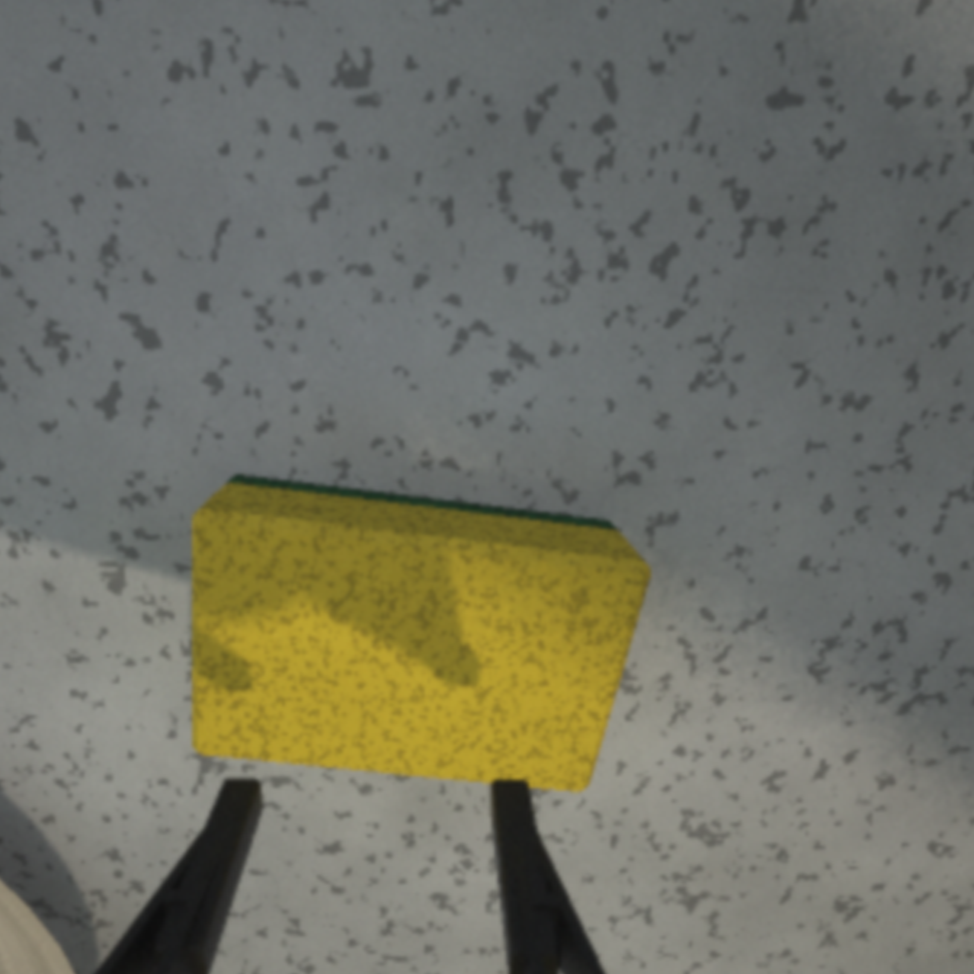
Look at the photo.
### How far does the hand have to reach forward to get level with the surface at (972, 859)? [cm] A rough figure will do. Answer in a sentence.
Along where the gripper points, the separation between its tips and the surface at (972, 859) is 5 centimeters.

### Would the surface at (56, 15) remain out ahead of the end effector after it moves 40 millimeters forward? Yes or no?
yes

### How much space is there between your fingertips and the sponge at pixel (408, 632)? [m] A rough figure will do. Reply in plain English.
Straight-line range from the fingertips to the sponge at pixel (408, 632): 0.03 meters.

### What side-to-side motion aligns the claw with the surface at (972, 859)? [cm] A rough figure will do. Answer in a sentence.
Relative to the jaws, the side-to-side position of the surface at (972, 859) is 17 centimeters to the right.

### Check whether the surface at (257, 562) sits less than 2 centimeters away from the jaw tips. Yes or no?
no

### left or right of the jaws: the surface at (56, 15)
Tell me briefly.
The surface at (56, 15) lies to the gripper's left.

